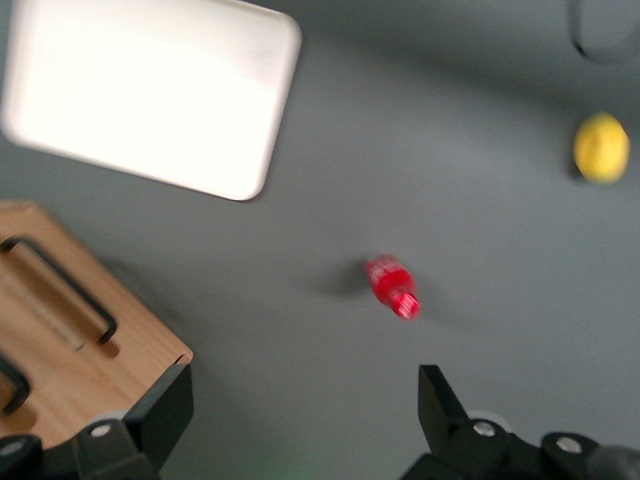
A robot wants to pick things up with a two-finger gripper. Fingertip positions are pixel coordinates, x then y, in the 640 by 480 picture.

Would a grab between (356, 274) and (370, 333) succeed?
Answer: No

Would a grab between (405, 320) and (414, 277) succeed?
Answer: Yes

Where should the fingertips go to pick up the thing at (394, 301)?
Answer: [[379, 319], [423, 280]]

